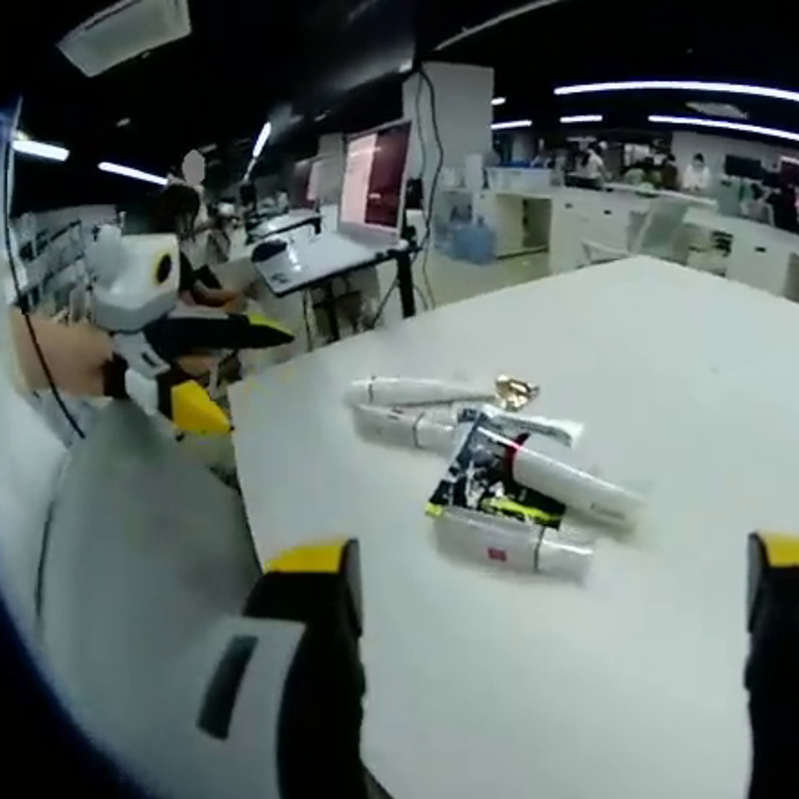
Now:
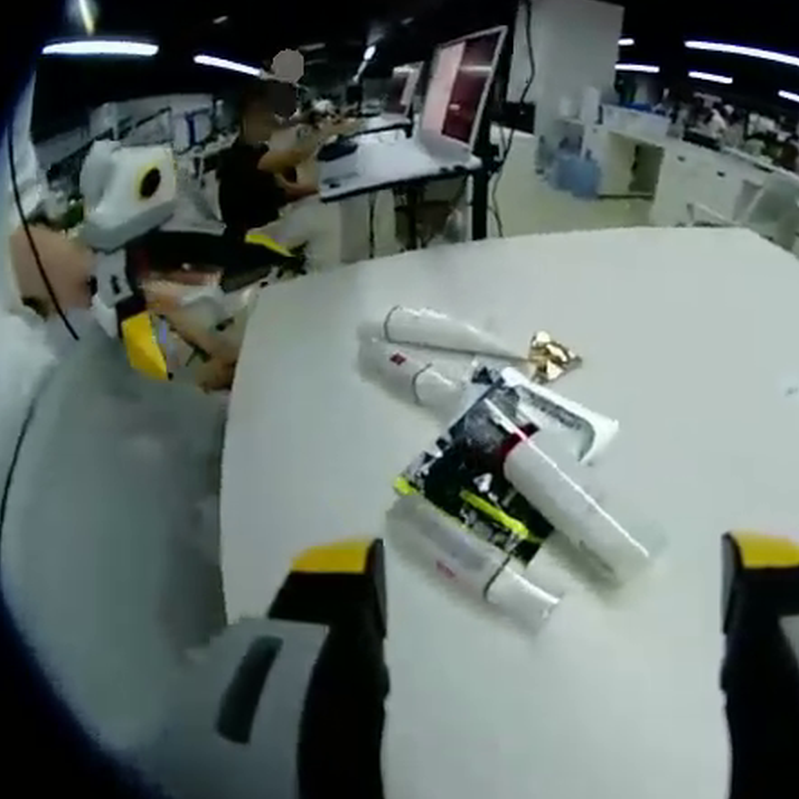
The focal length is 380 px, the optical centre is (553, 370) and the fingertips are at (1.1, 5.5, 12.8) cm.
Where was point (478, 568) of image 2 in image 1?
[524, 541]
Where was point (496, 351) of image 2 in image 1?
[469, 395]
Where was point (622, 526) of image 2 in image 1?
[620, 486]
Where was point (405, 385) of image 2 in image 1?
[406, 435]
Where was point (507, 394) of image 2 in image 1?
[491, 424]
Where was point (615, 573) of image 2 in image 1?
[626, 521]
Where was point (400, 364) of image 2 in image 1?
[397, 419]
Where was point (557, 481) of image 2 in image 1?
[557, 470]
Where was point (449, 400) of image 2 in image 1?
[445, 438]
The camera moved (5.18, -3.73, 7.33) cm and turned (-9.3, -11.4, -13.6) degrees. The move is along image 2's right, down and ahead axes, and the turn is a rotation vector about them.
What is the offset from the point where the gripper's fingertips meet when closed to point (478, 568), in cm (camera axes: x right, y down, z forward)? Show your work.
Same point in image 1: (524, 541)
Lens distortion: too large to triangulate
Depth by eye ≈ 19.6 cm
Right of the camera ≈ -4.4 cm
Down from the camera ≈ 11.5 cm
From the fingertips = (right, down, depth) − fingertips = (-4.4, 11.5, 19.6) − (1.1, 5.5, 12.8) = (-5.5, 6.0, 6.8) cm
Is that point where the fingertips would close? no
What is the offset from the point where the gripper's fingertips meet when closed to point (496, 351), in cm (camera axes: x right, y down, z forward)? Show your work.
Same point in image 1: (469, 395)
Lens distortion: small
With the camera's turn undone = (469, 395) rotated by (9.3, 11.4, 13.6) degrees = (549, 322)
Shift in x = 549 − 496 = 53 px
Pixels from centre = 549 − 553 = -4 px
Depth = (focal length × move right − pixels from centre × move ahead) / shift = (380 × 5.18 − (-4) × 7.33) / 53 = (1968.4 − (-29.32)) / 53 = 1997.72 / 53 = 37.7 cm
Right of the camera = (x − centre x) × depth / focal length = (496 − 553) × 37.7 / 380 = -5.7 cm
Down from the camera = (y − centre y) × depth / focal length = (351 − 370) × 37.7 / 380 = -1.9 cm
From the fingertips = (right, down, depth) − fingertips = (-5.7, -1.9, 37.7) − (1.1, 5.5, 12.8) = (-6.8, -7.4, 24.9) cm
Is that point where the fingertips would close? no
